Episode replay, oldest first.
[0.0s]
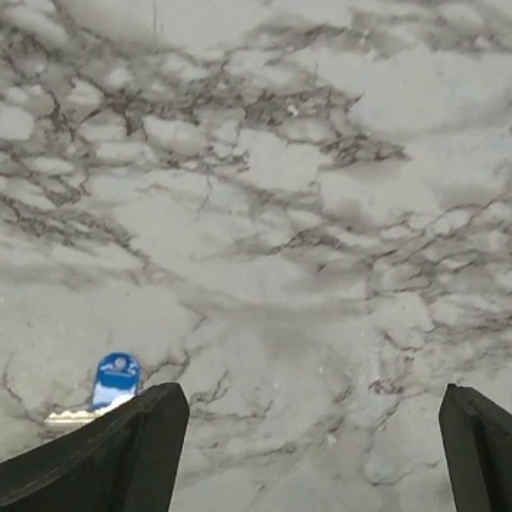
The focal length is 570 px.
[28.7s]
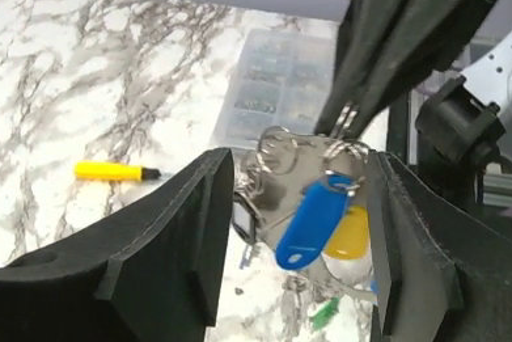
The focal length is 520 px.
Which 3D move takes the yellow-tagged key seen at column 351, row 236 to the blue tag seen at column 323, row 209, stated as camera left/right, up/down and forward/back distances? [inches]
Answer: left 0.5 in, up 0.7 in, back 0.8 in
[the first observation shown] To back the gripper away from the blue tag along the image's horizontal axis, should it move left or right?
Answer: right
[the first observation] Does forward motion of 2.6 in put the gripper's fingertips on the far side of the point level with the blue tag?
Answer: no
